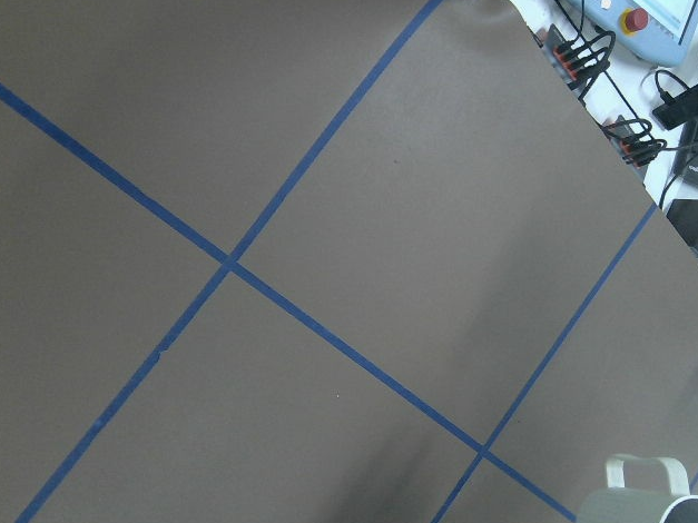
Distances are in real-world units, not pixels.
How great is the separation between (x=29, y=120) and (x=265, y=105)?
0.194 m

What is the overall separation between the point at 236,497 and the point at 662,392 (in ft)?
2.012

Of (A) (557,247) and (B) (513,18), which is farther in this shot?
(A) (557,247)

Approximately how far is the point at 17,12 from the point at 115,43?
0.072 meters

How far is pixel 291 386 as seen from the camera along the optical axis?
529 mm

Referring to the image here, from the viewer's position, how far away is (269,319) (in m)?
0.512

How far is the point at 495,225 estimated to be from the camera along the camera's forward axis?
596 mm

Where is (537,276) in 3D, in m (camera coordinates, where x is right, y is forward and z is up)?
(0.229, 0.628, -0.018)

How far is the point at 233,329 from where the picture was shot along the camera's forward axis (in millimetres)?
499

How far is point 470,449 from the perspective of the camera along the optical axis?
0.627 m

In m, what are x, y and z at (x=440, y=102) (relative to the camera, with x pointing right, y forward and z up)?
(0.096, 0.548, 0.168)

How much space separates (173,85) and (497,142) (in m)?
0.345

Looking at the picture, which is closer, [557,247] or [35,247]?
[35,247]

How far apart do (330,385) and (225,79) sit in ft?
1.047

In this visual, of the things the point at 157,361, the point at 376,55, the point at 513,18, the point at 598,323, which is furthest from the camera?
the point at 598,323

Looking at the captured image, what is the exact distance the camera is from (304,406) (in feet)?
1.765

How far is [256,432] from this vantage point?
20.56 inches

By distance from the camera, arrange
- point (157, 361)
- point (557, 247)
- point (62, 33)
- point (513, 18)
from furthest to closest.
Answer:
1. point (557, 247)
2. point (513, 18)
3. point (157, 361)
4. point (62, 33)

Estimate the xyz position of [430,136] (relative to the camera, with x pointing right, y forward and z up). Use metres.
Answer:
(0.086, 0.549, 0.133)

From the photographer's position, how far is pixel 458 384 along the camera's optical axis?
1.991ft

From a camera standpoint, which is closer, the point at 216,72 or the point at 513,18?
the point at 216,72

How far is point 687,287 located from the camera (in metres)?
0.733

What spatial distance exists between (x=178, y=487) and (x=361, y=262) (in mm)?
286
